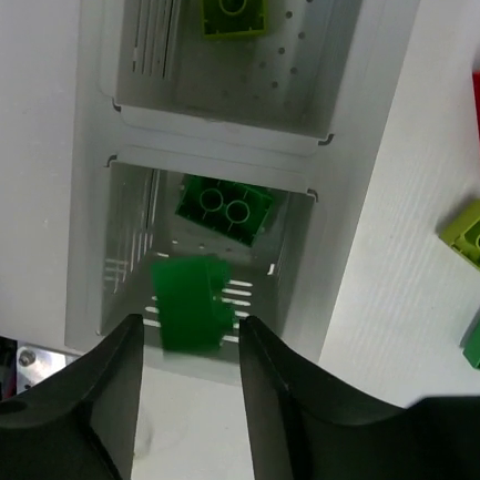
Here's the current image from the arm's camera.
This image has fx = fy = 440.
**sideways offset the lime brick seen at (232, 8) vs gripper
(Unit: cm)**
2.1cm right or so.

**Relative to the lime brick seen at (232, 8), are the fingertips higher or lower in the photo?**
In the photo, the fingertips appear lower than the lime brick seen at (232, 8).

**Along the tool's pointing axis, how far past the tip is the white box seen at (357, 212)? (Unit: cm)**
That'd be 3.1cm.

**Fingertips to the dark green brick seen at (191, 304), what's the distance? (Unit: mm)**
7mm away.

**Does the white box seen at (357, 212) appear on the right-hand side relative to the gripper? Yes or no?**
Yes

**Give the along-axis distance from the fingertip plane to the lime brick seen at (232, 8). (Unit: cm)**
It's 15.2cm.

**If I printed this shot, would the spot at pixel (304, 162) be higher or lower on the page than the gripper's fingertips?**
In the shot, the spot at pixel (304, 162) appears higher than the gripper's fingertips.

